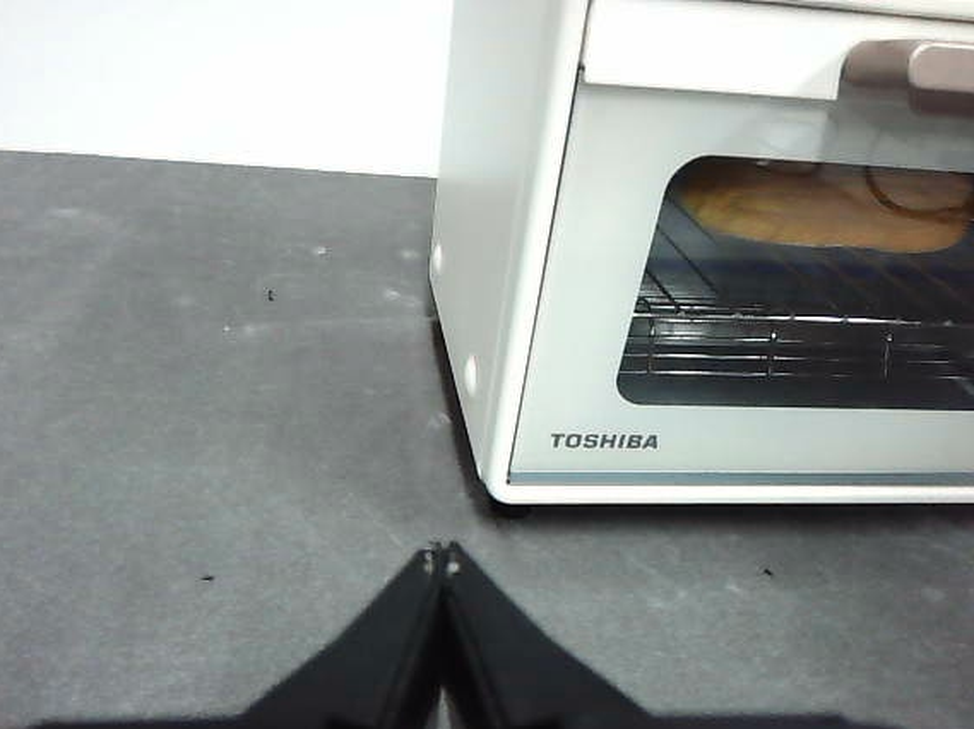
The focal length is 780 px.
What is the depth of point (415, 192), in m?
0.687
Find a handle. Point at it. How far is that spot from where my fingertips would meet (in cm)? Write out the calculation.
Where the fingertips would meet: at (446, 598), depth ≈ 12.3 cm
Handle: at (932, 72), depth ≈ 20.1 cm
Ahead = object depth − fingertip depth = 20.1 − 12.3 = 7.8 cm
Right of the fingertips ≈ 12.6 cm
Down from the fingertips ≈ -11.7 cm
Distance = √(ahead² + right² + down²) = √(7.8² + 12.6² + (-11.7)²) = 18.9 cm
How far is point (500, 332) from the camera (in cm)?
27.0
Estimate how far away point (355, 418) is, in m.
0.377
